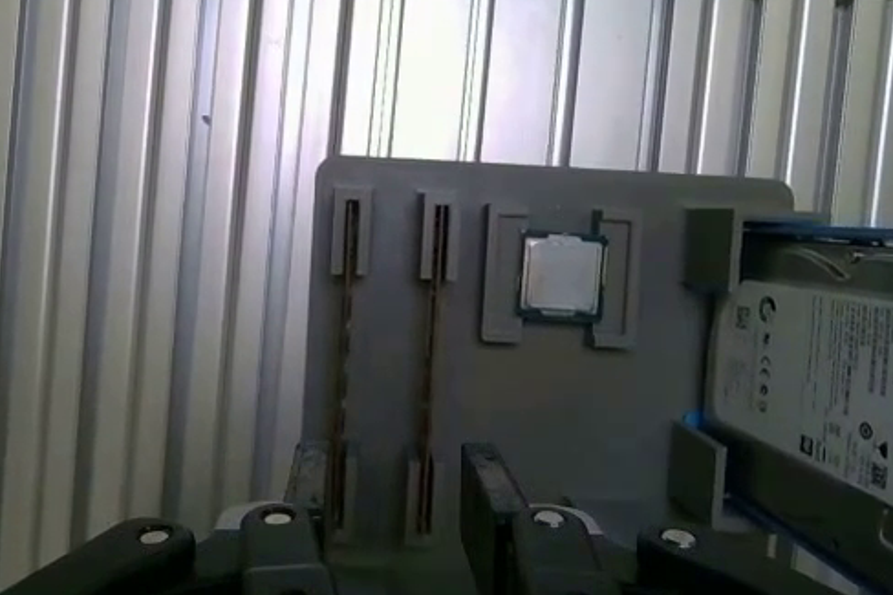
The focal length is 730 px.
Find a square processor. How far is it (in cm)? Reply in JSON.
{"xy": [560, 277], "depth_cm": 29.8}
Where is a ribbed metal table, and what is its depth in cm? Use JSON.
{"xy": [88, 253], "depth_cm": 31.7}
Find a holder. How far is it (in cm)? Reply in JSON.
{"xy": [546, 398], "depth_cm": 31.0}
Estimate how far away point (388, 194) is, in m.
0.31
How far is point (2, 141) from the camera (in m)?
0.32
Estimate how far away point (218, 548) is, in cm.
11.0
